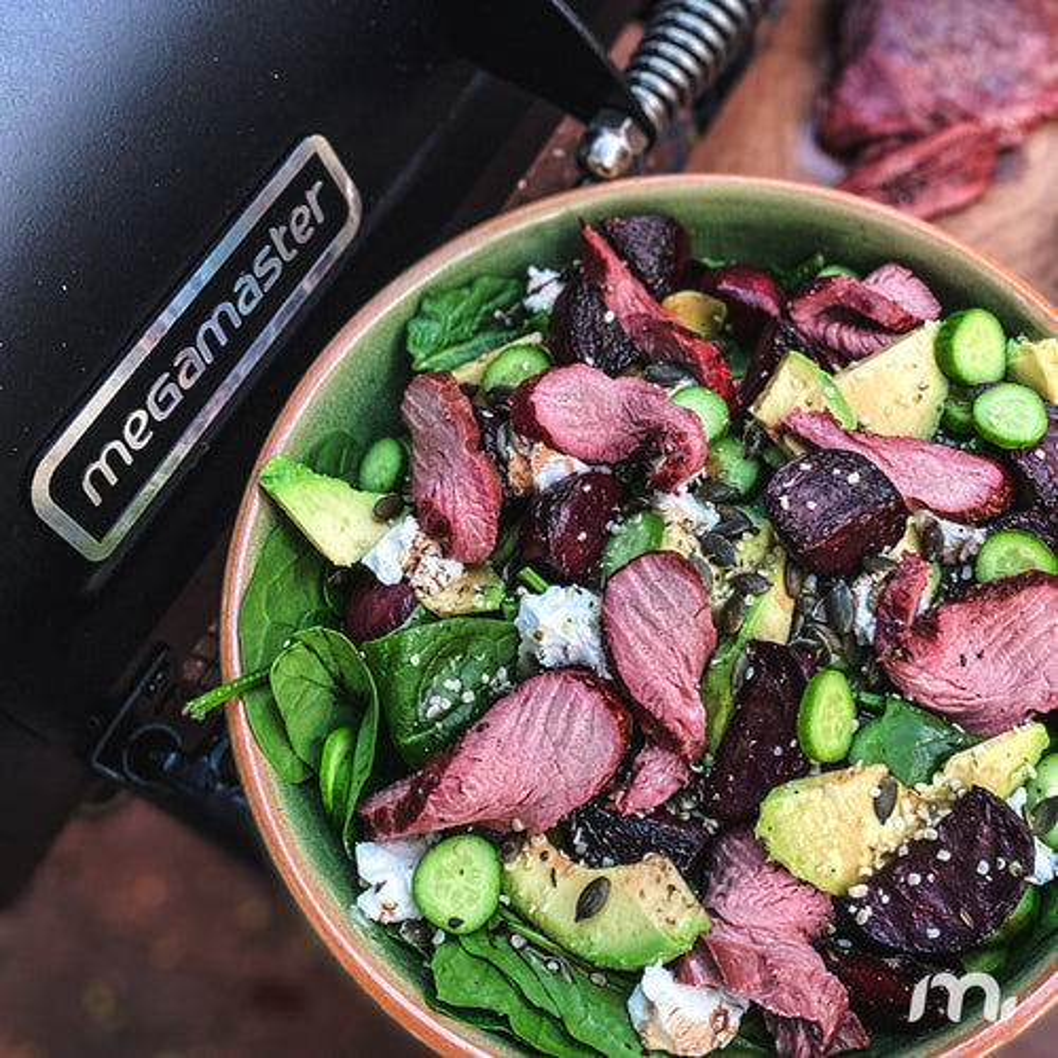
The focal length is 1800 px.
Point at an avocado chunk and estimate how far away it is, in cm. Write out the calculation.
Pixel: (606, 906)
Edges: (502, 879), (703, 932)
Size in pixels = √((703 − 502)² + (932 − 879)²) = 208 px
True size ≈ 6.0 cm
Depth = focal length × true size ÷ size in pixels = 1800 × 6.0 ÷ 208 = 51.9 cm
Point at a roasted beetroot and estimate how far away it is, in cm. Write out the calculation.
Pixel: (949, 881)
Edges: (870, 938), (1025, 826)
Size in pixels = √((1025 − 870)² + (938 − 826)²) = 191 px
True size ≈ 5.4 cm
Depth = focal length × true size ÷ size in pixels = 1800 × 5.4 ÷ 191 = 50.9 cm
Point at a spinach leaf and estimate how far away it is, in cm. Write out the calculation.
Pixel: (271, 629)
Edges: (280, 775), (284, 521)
Size in pixels = √((284 − 280)² + (775 − 521)²) = 254 px
True size ≈ 7.9 cm
Depth = focal length × true size ÷ size in pixels = 1800 × 7.9 ÷ 254 = 56.0 cm
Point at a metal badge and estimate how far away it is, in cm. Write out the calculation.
Pixel: (197, 352)
Edges: (58, 530), (341, 166)
Size in pixels = √((341 − 58)² + (530 − 166)²) = 461 px
True size ≈ 14.0 cm
Depth = focal length × true size ÷ size in pixels = 1800 × 14.0 ÷ 461 = 54.7 cm
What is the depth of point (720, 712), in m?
0.534
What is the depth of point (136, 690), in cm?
59.0
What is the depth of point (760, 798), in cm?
52.2
